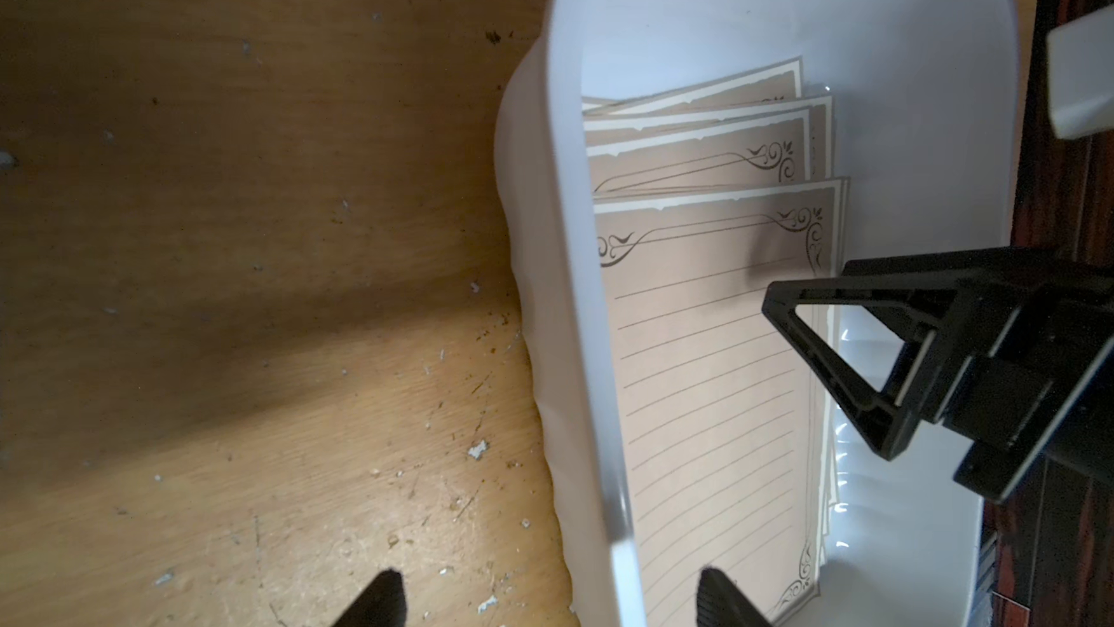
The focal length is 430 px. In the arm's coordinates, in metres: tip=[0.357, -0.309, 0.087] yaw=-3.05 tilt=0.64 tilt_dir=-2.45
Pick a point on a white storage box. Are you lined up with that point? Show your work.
White storage box: at (901, 34)
Where the gripper would land if lowered vertically: (440, 475)
Offset right in the picture ≈ 0.186 m
Offset up in the picture ≈ 0.163 m
Picture right, in the arm's axes = (cos(yaw), sin(yaw)) = (cos(-3.05), sin(-3.05)) = (-0.996, -0.091)
Picture up, in the arm's axes = (-sin(yaw), cos(yaw)) = (0.091, -0.996)
Move = offset right × picture right + offset up × picture up = 0.186 × (-0.996, -0.091) + 0.163 × (0.091, -0.996) = (-0.170, -0.179) m
Goal = tip + move = (0.357, -0.309) + (-0.170, -0.179) = (0.187, -0.488) m
Length of the move = √((-0.170)² + (-0.179)²) = 0.247 m
Lined up (within 0.02 m)? 0.247 ≥ 0.02, so no
